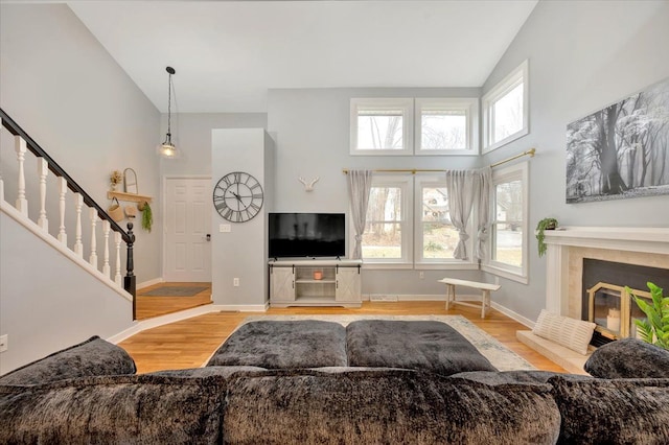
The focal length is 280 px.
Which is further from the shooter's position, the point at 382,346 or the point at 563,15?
the point at 563,15

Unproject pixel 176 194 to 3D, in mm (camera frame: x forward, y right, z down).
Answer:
(5379, -3075, -538)

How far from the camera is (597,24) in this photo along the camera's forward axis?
259 centimetres

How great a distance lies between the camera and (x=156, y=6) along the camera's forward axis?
3396 mm

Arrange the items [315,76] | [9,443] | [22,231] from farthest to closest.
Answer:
[315,76] → [22,231] → [9,443]

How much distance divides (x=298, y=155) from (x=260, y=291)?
2291mm

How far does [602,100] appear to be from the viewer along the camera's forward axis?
8.32ft

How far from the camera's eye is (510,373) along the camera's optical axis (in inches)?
48.8

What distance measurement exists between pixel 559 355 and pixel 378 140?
144 inches

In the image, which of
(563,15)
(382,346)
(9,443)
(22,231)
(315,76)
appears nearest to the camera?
(9,443)

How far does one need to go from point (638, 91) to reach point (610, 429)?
282cm

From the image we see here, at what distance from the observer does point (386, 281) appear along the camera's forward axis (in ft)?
15.3

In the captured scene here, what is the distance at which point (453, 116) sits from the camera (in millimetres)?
4746

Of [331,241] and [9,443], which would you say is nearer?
[9,443]

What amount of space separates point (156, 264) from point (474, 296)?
18.7ft

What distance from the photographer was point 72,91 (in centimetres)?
375

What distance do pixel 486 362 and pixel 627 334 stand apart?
179cm

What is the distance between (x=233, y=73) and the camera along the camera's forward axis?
440 centimetres

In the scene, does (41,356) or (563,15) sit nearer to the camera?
(41,356)

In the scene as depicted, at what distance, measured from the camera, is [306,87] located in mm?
4625

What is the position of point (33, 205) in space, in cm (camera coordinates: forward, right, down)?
(325, -353, -20)

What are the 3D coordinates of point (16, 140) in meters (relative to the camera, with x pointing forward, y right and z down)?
(2.36, -2.72, -0.70)

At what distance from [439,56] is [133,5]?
407cm
